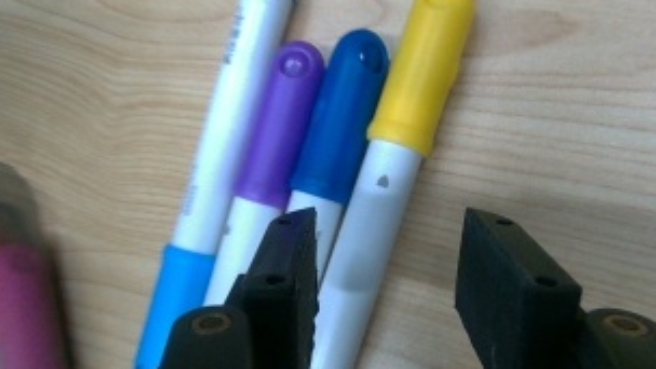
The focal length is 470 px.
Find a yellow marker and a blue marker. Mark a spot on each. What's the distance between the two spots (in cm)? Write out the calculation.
Yellow marker: pixel (383, 201), depth ≈ 11.8 cm
Blue marker: pixel (335, 132), depth ≈ 12.3 cm
Difference in the image plane ≈ 2.2 cm
Depth difference = 12.3 − 11.8 = 0.5 cm
Straight-line distance = √(difference in the image plane² + depth difference²) = √(2.2² + 0.5²) = 2.3 cm
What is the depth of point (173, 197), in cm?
15.7
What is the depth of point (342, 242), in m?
0.122
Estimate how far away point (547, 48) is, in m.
0.123
